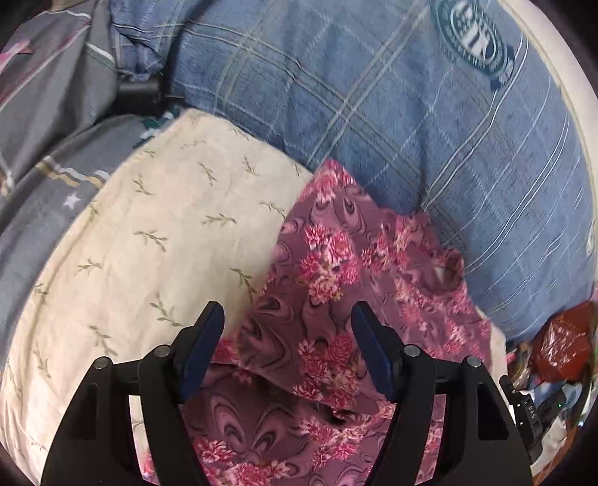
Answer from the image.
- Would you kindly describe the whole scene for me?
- A rumpled purple cloth with pink flowers lies on a cream sheet printed with small leafy sprigs. Behind it is a large blue plaid item, with grey fabric to the left and a shiny reddish-brown item at the right edge. Two dark gripper fingers reach in from the bottom of the view.
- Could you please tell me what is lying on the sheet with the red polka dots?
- The sheet has leafy sprigs, not polka dots; a purple floral cloth lies on it.
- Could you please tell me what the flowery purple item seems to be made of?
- Fabric, it seems.
- Who's farther from the camera here, the blue plaid pillow at (373, 111) or the cream leaf-print sheet at (149, 242)?
- The blue plaid pillow.
